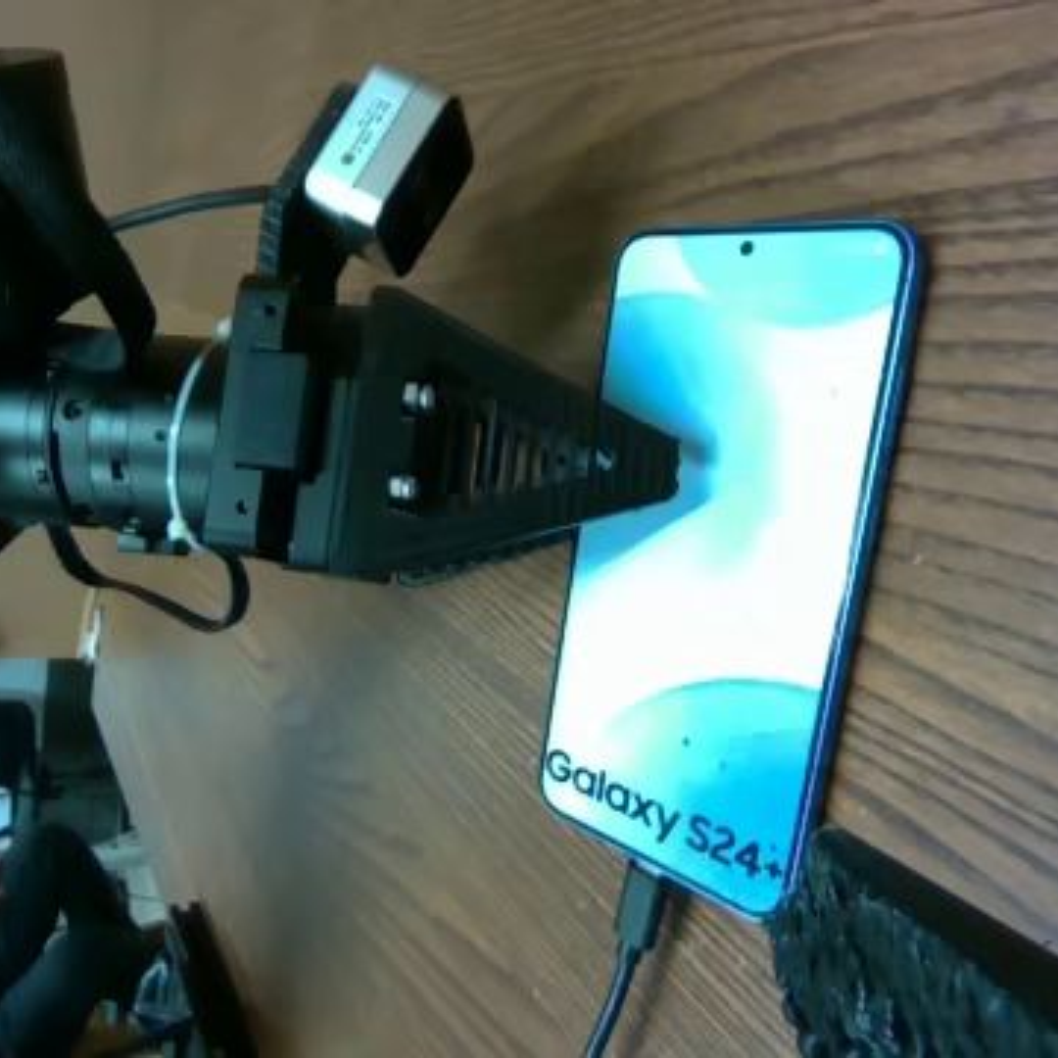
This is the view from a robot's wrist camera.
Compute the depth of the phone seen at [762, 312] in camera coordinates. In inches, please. 9 inches
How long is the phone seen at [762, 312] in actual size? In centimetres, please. 16 centimetres
